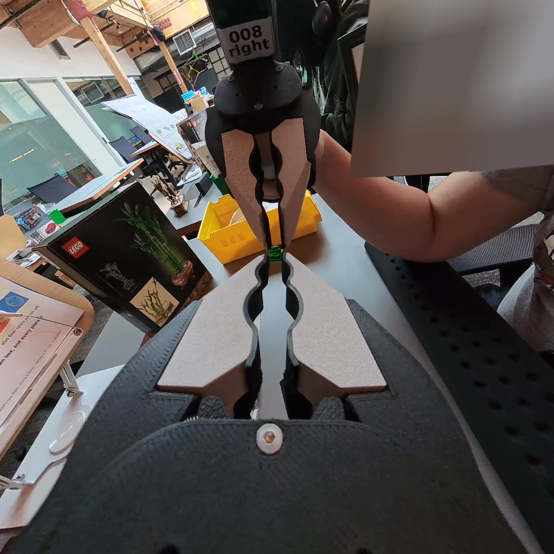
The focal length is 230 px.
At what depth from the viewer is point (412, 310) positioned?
1.104 feet

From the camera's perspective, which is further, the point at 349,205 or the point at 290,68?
the point at 349,205

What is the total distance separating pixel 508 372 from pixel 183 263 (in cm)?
55.2

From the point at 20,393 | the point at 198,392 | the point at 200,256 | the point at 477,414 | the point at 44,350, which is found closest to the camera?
the point at 198,392

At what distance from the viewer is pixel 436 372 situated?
289mm

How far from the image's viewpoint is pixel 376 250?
0.445 m

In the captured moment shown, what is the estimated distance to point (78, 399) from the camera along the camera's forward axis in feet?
1.484

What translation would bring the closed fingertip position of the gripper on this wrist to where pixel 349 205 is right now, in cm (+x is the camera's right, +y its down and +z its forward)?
(9.9, -8.3, 16.4)

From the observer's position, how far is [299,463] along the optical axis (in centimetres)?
4.6

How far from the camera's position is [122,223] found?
1.357ft

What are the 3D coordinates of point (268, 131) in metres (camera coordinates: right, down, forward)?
(-0.007, -0.123, 0.196)

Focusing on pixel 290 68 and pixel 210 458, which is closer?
pixel 210 458

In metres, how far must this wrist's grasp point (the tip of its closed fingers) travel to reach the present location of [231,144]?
0.097

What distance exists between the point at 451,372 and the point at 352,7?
118.6 cm

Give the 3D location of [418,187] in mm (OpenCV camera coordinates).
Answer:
(380, -241, 623)

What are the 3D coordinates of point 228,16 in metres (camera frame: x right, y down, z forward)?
(-0.033, -0.176, 0.157)

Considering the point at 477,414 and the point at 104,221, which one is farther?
the point at 104,221

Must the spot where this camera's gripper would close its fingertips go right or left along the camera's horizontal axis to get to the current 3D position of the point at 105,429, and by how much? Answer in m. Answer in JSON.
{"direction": "left", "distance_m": 0.040}

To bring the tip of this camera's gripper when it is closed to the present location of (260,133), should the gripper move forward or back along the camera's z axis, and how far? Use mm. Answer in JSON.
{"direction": "forward", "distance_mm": 45}

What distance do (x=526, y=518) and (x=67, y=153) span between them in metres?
6.928

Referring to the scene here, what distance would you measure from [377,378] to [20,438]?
232.7 cm

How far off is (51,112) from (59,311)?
22.379 feet

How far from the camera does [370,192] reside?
1.008ft

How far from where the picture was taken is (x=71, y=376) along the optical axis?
421 millimetres

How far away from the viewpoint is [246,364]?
0.231ft

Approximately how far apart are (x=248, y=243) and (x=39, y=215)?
80.73 inches

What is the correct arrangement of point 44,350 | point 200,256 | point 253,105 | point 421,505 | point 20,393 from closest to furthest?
point 421,505, point 253,105, point 20,393, point 44,350, point 200,256
